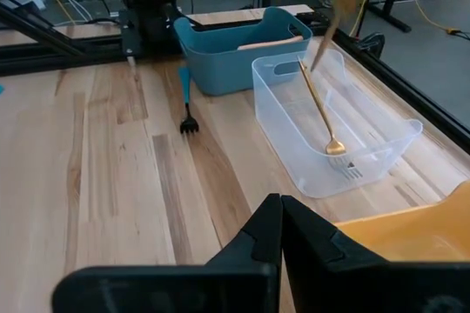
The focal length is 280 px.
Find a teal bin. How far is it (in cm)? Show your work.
Location: (219, 64)
Edge pixels: (186, 58), (308, 43)
Apparent size = √((308 − 186)² + (58 − 43)²) = 123 px
Physical size ≈ 19.0 cm
Depth = focal length × physical size / apparent size = 280 × 19.0 / 123 = 43.3 cm
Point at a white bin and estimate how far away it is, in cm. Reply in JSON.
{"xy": [376, 135], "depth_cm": 41.2}
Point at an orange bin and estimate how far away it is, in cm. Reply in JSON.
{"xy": [469, 229], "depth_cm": 27.1}
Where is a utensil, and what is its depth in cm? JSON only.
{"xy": [188, 126], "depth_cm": 39.5}
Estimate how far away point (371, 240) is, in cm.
28.1
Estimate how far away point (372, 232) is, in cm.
27.0
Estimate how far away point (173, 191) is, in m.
0.327
